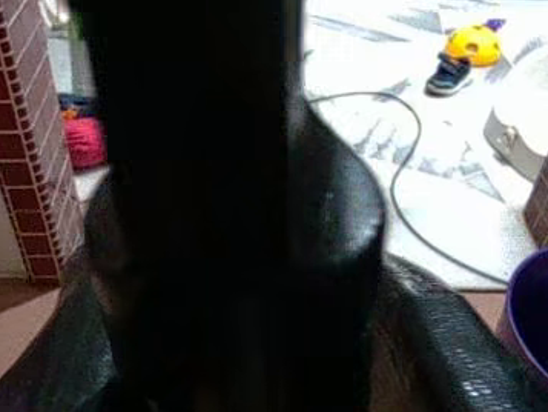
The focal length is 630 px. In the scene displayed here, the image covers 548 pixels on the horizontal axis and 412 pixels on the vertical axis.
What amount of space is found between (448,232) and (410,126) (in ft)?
1.185

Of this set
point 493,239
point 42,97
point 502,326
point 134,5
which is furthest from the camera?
point 493,239

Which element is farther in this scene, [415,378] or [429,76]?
[429,76]

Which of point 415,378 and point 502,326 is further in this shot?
point 502,326

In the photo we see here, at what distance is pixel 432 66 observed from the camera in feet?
5.656

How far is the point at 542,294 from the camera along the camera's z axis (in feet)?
2.678

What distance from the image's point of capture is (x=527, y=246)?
1.212 meters

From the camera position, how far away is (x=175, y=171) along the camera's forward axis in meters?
0.058

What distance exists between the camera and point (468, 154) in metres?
1.427

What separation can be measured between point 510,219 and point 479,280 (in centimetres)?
19.6

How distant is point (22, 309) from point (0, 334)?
0.190 feet

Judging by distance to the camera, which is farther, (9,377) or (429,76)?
(429,76)

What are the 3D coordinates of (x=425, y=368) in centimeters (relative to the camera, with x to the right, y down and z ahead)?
(1.6, 1.7, 6.7)

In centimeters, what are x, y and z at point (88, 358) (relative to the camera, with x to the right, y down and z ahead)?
(-2.0, 1.6, 6.5)

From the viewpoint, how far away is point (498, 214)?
1276 mm

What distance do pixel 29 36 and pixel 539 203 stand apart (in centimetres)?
93.8

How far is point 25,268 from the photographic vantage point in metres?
1.053

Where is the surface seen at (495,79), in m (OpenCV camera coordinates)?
(0.564, -0.326, 1.692)

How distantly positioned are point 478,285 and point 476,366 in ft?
3.670

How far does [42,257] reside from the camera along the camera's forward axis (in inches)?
40.60

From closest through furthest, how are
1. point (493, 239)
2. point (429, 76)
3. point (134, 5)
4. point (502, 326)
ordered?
1. point (134, 5)
2. point (502, 326)
3. point (493, 239)
4. point (429, 76)

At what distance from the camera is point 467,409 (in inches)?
2.44

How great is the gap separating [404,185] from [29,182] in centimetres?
75.7
